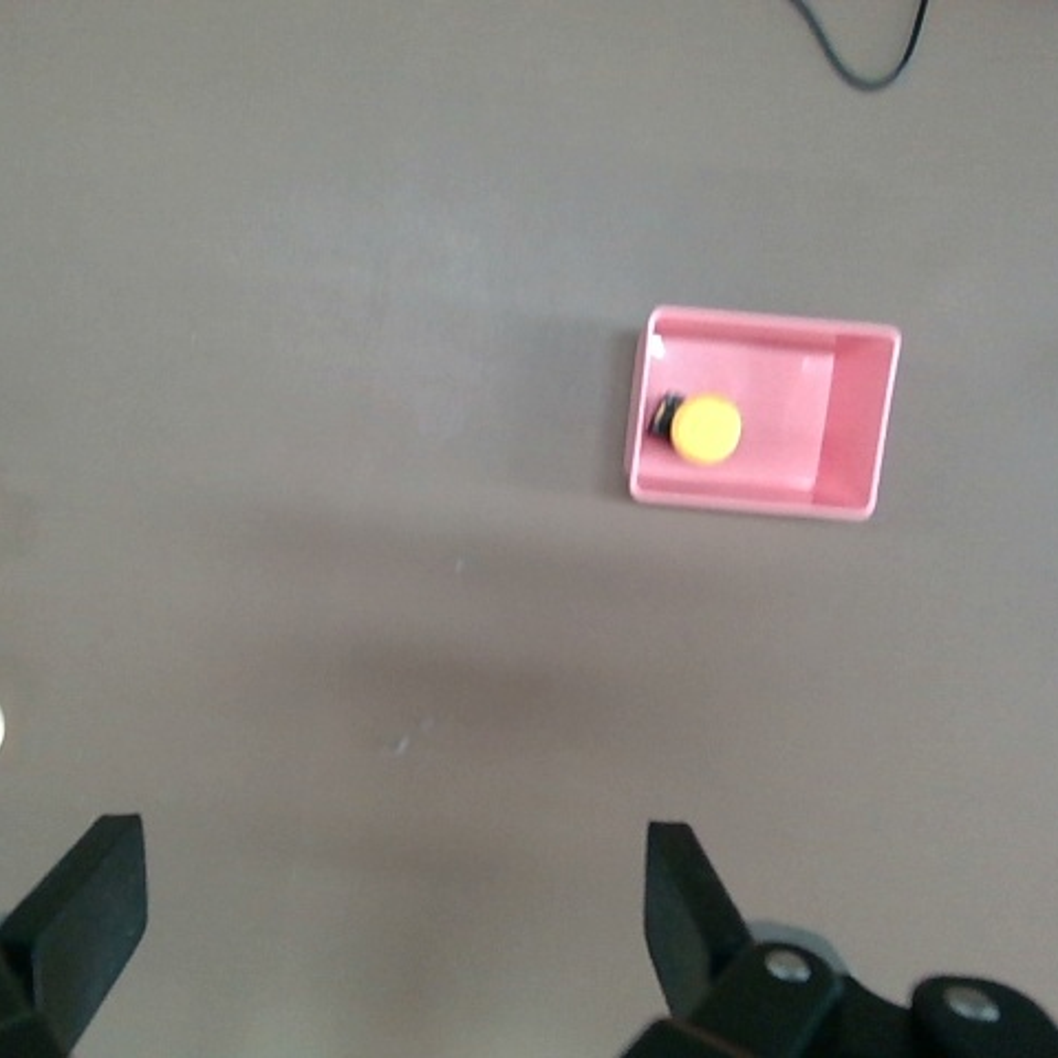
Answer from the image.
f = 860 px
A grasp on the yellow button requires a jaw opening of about 3.9 centimetres.
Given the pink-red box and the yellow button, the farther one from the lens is the pink-red box.
